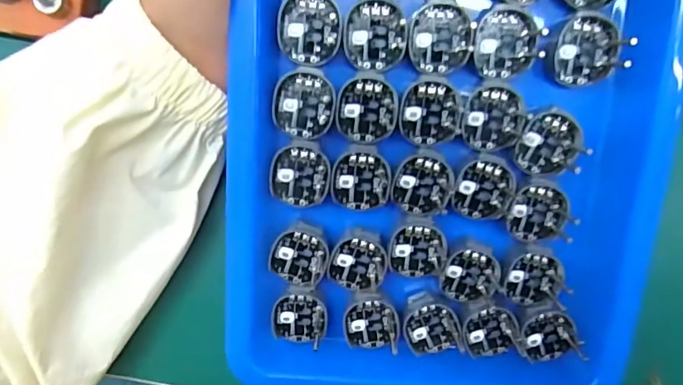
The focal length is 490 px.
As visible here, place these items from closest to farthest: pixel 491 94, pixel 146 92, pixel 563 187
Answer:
1. pixel 146 92
2. pixel 491 94
3. pixel 563 187

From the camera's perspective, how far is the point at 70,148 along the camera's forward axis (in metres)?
0.166

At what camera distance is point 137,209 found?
8.17 inches

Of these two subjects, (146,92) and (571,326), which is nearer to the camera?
(146,92)

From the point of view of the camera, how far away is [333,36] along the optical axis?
0.200 metres

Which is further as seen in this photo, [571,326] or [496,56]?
[571,326]

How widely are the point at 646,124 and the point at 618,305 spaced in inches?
3.02

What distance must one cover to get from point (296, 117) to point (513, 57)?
9.2cm

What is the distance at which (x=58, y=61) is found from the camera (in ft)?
0.597

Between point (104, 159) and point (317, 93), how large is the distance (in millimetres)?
87

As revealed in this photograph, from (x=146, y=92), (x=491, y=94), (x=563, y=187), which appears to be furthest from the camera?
(x=563, y=187)

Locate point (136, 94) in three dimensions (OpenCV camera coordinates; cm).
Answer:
(-7.5, -3.6, 18.1)

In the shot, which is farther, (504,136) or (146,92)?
(504,136)

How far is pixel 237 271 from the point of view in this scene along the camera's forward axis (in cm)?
20.9

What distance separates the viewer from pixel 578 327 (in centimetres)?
22.3

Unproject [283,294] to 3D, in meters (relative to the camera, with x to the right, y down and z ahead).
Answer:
(-0.026, 0.046, 0.225)

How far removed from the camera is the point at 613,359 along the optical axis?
0.215m

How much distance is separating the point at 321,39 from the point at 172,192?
3.56 inches

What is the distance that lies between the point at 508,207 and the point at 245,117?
11.7 cm

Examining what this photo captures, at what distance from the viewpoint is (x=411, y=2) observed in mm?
197

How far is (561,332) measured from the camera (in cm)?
22.8

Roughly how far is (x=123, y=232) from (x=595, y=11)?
8.39 inches

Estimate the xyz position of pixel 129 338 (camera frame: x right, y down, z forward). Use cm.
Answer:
(-10.3, 7.1, 24.1)
